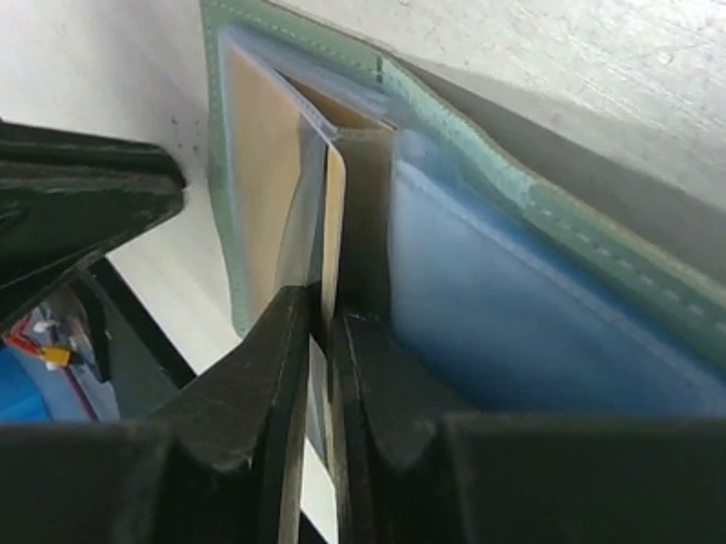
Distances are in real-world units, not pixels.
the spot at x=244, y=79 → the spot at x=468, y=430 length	0.13 metres.
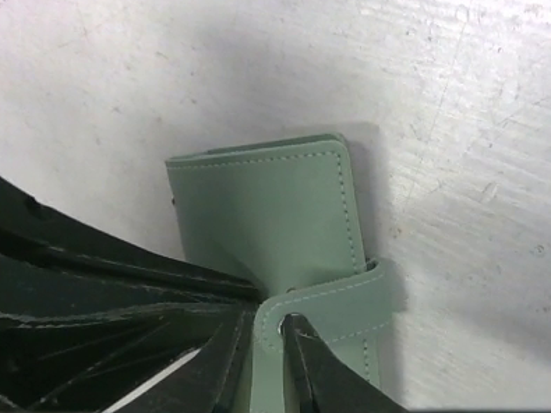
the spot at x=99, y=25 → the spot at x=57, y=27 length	0.03 metres.
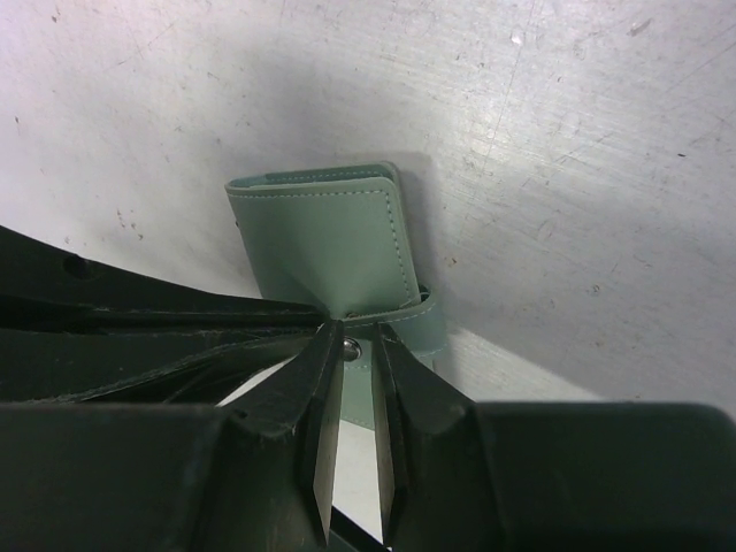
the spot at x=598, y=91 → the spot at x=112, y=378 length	0.14 metres.
